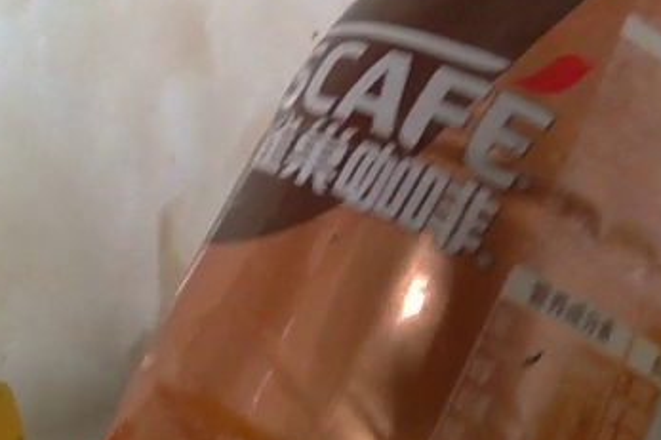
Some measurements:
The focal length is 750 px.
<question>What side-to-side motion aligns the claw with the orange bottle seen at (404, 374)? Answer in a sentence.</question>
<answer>Compared with the fingertips, the orange bottle sits off to the side by 0.1 in to the right.</answer>
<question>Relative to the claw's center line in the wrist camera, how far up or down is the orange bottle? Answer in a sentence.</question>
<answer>The gripper-frame vertical offset from the gripper line to the orange bottle comes out to 0.8 in up.</answer>
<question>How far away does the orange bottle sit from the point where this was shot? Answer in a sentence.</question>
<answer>The camera sees the orange bottle at a depth of 2.8 in.</answer>
